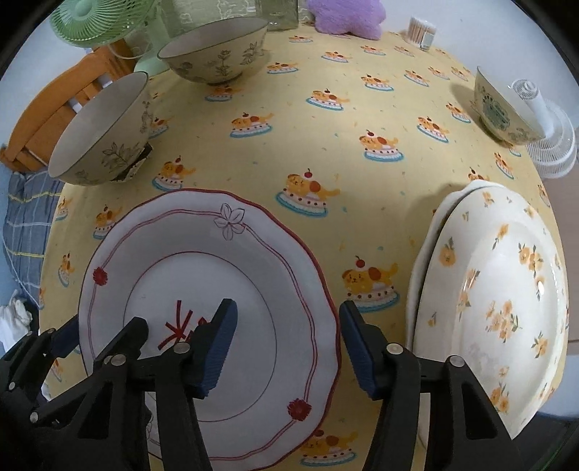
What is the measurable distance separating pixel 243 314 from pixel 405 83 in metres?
0.314

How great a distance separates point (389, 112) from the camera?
17.9 centimetres

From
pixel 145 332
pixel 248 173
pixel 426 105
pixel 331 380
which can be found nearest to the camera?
pixel 331 380

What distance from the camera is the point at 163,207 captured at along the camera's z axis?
4.86 inches

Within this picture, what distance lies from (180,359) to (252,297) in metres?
0.062

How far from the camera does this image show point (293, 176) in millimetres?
159

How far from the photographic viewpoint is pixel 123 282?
0.408 feet

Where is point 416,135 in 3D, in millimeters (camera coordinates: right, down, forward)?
(125, -109, 170)

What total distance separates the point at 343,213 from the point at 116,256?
0.162 metres

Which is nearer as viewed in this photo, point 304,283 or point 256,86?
point 304,283

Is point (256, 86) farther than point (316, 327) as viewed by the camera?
Yes

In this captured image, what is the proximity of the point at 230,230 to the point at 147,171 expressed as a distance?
128 millimetres

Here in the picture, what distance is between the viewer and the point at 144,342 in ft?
0.385

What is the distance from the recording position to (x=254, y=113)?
182 millimetres

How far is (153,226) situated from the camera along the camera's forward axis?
0.125 m

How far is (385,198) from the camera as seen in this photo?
0.496ft

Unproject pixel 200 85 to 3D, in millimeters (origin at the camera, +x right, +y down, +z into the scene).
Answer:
(-109, -204, 208)
